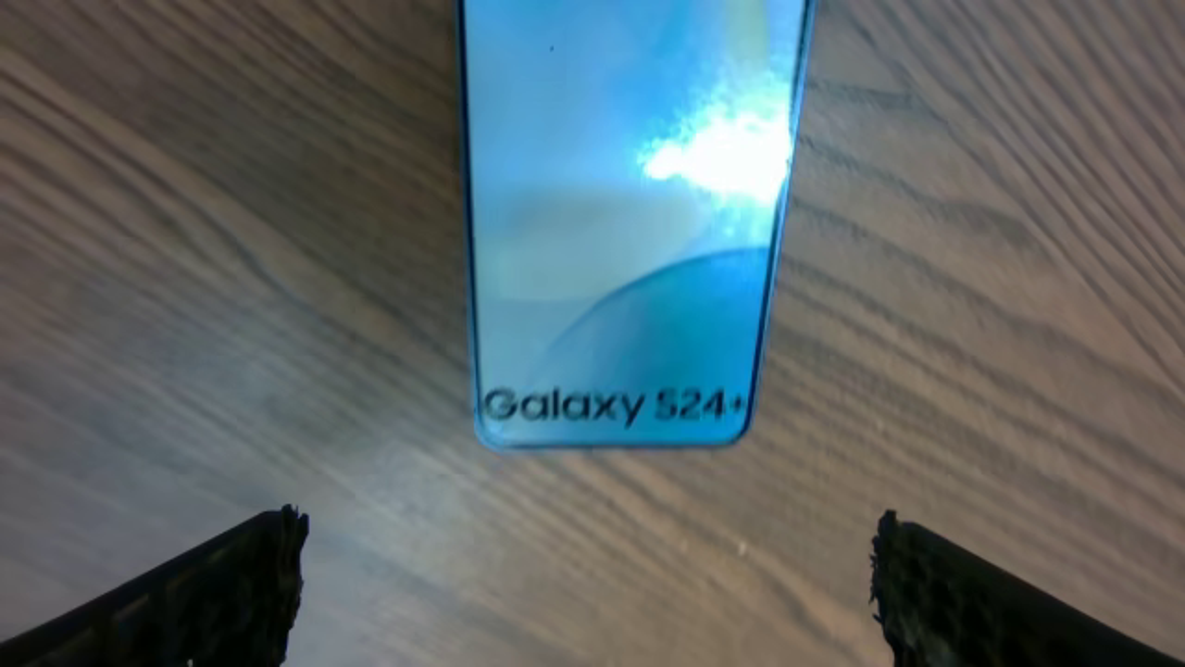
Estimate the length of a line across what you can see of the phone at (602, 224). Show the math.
True size ≈ 7.5 cm
Edge pixels: (467, 224), (782, 224)
Apparent size = 782 − 467 = 315 px
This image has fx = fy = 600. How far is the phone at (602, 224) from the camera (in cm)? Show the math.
Distance = focal length × true size / apparent size = 600 × 7.5 / 315 = 14.3 cm
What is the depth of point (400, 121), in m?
0.139
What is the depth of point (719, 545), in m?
0.195
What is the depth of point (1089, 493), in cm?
19.6
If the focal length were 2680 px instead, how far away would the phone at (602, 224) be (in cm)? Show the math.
Distance = focal length × true size / apparent size = 2680 × 7.5 / 315 = 63.8 cm
